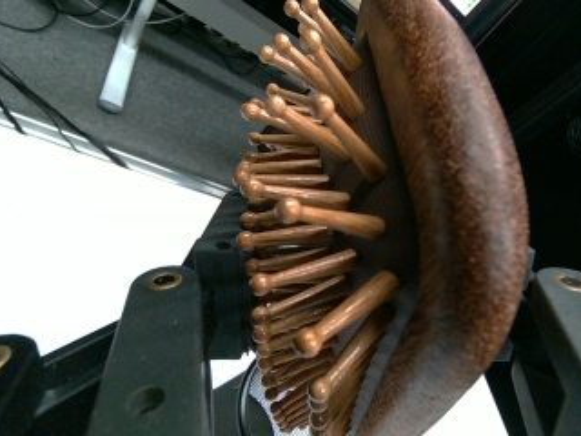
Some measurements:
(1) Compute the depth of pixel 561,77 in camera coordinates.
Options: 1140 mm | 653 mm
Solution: 1140 mm
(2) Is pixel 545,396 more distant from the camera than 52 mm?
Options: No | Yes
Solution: Yes
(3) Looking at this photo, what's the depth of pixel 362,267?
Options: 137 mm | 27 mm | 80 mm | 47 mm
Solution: 80 mm
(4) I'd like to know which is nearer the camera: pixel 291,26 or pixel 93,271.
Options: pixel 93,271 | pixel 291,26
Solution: pixel 93,271
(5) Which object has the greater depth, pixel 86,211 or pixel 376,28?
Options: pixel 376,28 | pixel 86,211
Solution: pixel 86,211
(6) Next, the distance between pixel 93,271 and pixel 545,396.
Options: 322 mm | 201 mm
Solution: 322 mm
